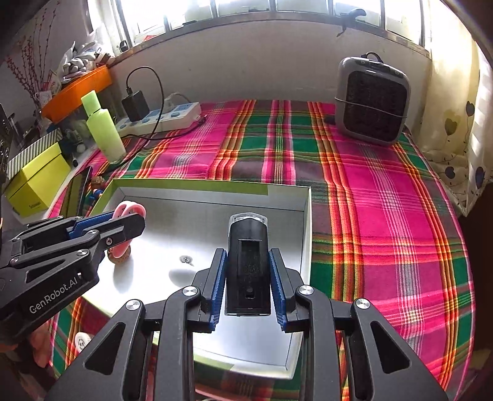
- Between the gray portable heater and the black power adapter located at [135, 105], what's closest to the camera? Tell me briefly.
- The gray portable heater, it seems.
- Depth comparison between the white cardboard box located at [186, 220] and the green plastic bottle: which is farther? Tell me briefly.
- The green plastic bottle, I'd say.
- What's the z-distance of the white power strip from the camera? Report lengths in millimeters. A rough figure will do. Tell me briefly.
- 316 millimetres or so.
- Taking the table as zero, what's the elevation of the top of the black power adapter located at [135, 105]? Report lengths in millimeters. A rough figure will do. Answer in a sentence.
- It reaches 91 millimetres.
